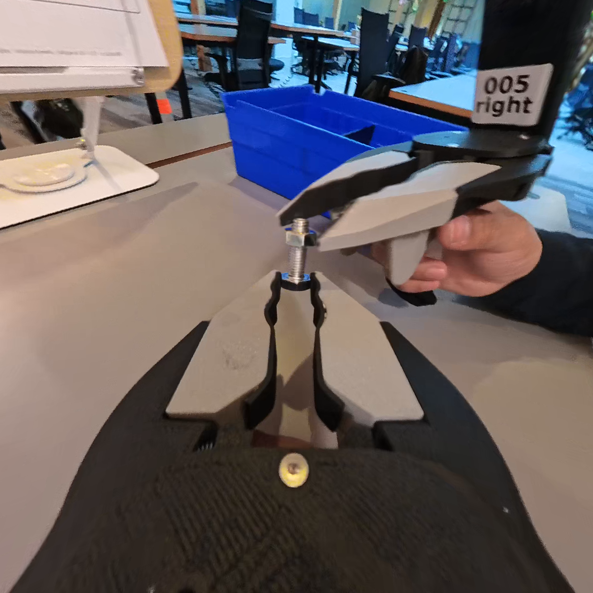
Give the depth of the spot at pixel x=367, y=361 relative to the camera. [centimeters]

Depth: 7.8 cm.

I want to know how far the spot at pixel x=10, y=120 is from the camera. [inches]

Looks like 90.5 in.

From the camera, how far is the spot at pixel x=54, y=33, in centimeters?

About 21.1 cm from the camera.

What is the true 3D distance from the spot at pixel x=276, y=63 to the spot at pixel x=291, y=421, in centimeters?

Close to 430.8 cm.

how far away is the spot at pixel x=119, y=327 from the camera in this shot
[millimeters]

198 mm, roughly.

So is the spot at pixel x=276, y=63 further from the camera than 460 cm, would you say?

nope

